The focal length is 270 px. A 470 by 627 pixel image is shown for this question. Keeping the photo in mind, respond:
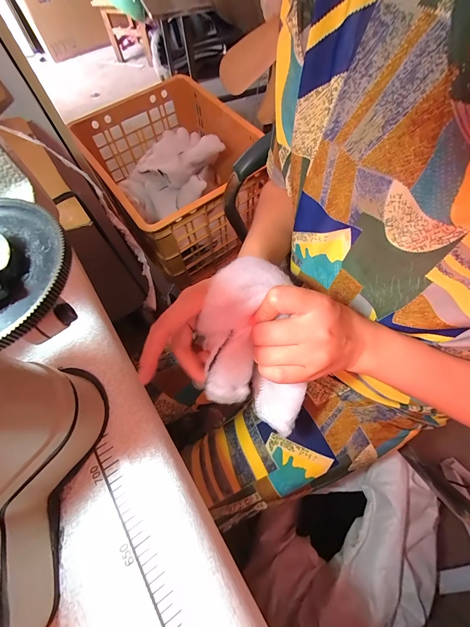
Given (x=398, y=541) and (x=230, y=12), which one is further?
(x=230, y=12)

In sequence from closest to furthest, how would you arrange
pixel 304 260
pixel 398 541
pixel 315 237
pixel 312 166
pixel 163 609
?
pixel 163 609, pixel 312 166, pixel 315 237, pixel 304 260, pixel 398 541

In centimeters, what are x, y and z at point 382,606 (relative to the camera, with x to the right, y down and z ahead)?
(24.6, 48.7, 44.5)

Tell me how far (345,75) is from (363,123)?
1.34 inches

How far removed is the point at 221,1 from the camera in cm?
103.5

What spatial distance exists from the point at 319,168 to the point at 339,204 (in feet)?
0.127

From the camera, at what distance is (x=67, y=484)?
182 millimetres

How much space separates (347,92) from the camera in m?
0.198

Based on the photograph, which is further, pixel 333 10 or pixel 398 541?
pixel 398 541

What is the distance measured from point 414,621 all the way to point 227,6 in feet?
6.181

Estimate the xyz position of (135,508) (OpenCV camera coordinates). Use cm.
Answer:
(-6.5, 12.9, 17.6)

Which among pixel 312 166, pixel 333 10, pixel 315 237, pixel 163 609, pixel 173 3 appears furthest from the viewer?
pixel 173 3

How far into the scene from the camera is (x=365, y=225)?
0.247 meters

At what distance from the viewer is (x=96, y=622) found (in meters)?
0.153

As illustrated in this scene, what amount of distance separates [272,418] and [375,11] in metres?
0.319

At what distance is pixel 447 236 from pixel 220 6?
1441mm

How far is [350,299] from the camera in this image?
29.9 centimetres

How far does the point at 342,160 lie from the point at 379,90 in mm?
48

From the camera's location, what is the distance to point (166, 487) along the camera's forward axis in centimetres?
18.7

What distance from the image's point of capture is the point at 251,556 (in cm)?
54.6

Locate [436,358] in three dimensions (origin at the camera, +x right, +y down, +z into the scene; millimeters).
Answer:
(187, 41, 247)

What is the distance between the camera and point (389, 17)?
0.537 feet

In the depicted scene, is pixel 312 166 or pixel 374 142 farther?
pixel 312 166
